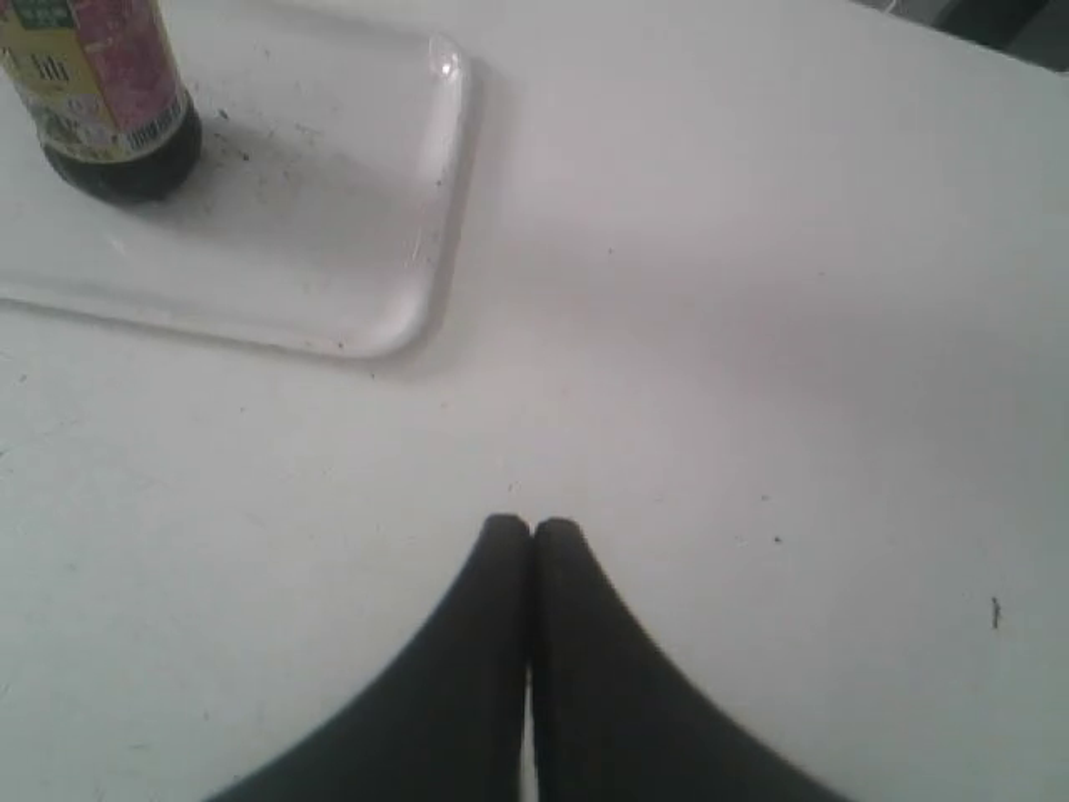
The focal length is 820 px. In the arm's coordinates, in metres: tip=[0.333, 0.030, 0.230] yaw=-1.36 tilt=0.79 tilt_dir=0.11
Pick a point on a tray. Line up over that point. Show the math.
Tray: at (298, 243)
Spot straight below the gripper: (455, 683)
Offset right in the image ≈ -0.084 m
Offset up in the image ≈ 0.191 m
Image right, in the arm's axes = (cos(yaw), sin(yaw)) = (cos(-1.36), sin(-1.36)) = (0.209, -0.978)
Image up, in the arm's axes = (-sin(yaw), cos(yaw)) = (0.978, 0.209)
Move = offset right * image right + offset up * image up = -0.084 * (0.209, -0.978) + 0.191 * (0.978, 0.209) = (0.169, 0.122) m
Goal = tip + move = (0.333, 0.030) + (0.169, 0.122) = (0.502, 0.152) m
Distance to move = sqrt(0.169^2 + 0.122^2) = 0.208 m
Lined up before moving (within 0.02 m)? 0.208 >= 0.02, so no
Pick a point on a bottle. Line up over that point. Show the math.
Bottle: at (91, 67)
Spot straight below the gripper: (455, 683)
Offset right in the image ≈ -0.145 m
Offset up in the image ≈ 0.200 m
Image right, in the arm's axes = (cos(yaw), sin(yaw)) = (cos(-1.36), sin(-1.36)) = (0.209, -0.978)
Image up, in the arm's axes = (-sin(yaw), cos(yaw)) = (0.978, 0.209)
Move = offset right * image right + offset up * image up = -0.145 * (0.209, -0.978) + 0.200 * (0.978, 0.209) = (0.165, 0.184) m
Goal = tip + move = (0.333, 0.030) + (0.165, 0.184) = (0.498, 0.214) m
Distance to move = sqrt(0.165^2 + 0.184^2) = 0.247 m
Lined up before moving (within 0.02 m)? 0.247 >= 0.02, so no
